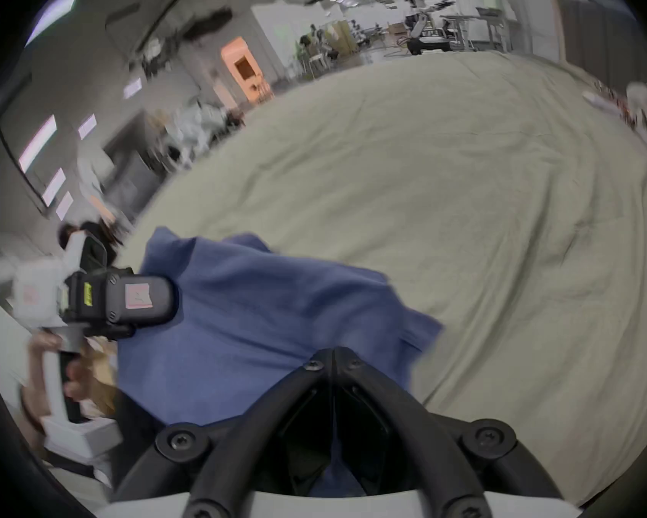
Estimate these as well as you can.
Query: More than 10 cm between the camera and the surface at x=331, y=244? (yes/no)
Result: Yes.
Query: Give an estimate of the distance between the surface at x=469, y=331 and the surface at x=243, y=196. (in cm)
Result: 32.6 cm.
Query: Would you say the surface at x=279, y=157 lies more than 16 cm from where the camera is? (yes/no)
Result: Yes.
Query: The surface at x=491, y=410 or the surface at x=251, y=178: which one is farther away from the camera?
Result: The surface at x=251, y=178.
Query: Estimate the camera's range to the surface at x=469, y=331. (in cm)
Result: 10.1 cm.
